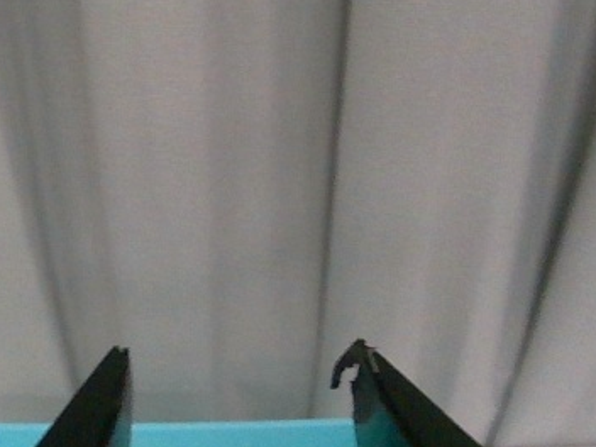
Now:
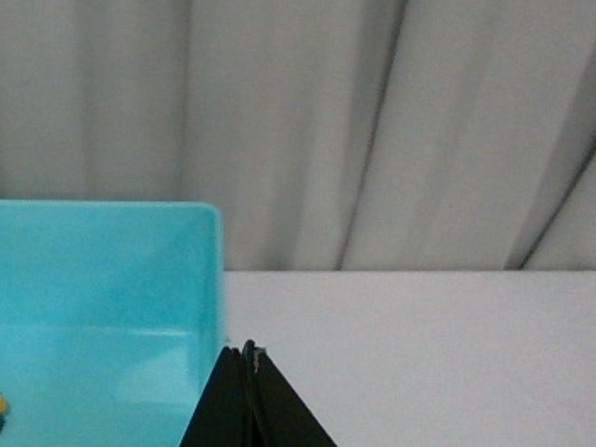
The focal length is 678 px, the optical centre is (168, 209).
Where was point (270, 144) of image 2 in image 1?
[419, 331]
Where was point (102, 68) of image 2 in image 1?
[233, 266]
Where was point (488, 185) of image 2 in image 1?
out of view
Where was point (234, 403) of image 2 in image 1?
on the gripper
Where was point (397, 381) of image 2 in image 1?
out of view
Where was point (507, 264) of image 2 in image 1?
out of view
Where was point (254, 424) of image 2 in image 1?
on the gripper
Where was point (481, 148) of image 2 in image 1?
out of view
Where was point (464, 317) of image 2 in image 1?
out of view
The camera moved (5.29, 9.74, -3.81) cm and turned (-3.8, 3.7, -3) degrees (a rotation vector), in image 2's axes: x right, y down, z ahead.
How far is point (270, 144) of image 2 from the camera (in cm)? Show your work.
Same point in image 1: (419, 331)
Lens distortion: small
Corrected for the turn = (419, 331) rotated by (3.8, -3.7, 3) degrees = (363, 294)
Disparity in y = 294 − 144 = 150 px
Pixels from centre = 294 − 209 = 85 px
Depth = (focal length × move down − pixels from centre × move ahead) / disparity = (678 × 9.74 − 85 × (-3.81)) / 150 = (6603.72 − (-323.85)) / 150 = 6927.57 / 150 = 46.2 cm
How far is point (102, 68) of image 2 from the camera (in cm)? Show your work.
Same point in image 1: (233, 266)
Lens distortion: small
Corrected for the turn = (233, 266) rotated by (3.8, -3.7, 3) degrees = (187, 223)
Disparity in y = 223 − 68 = 155 px
Pixels from centre = 223 − 209 = 14 px
Depth = (focal length × move down − pixels from centre × move ahead) / disparity = (678 × 9.74 − 14 × (-3.81)) / 155 = (6603.72 − (-53.34)) / 155 = 6657.06 / 155 = 42.9 cm
